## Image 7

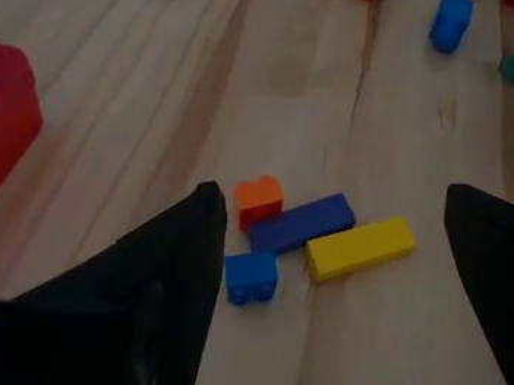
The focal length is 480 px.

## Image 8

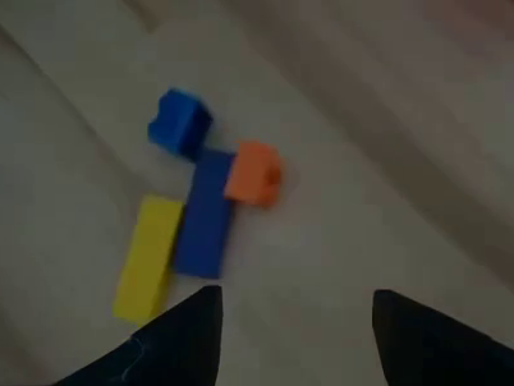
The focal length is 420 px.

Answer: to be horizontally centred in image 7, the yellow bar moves left.
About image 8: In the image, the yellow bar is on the left.
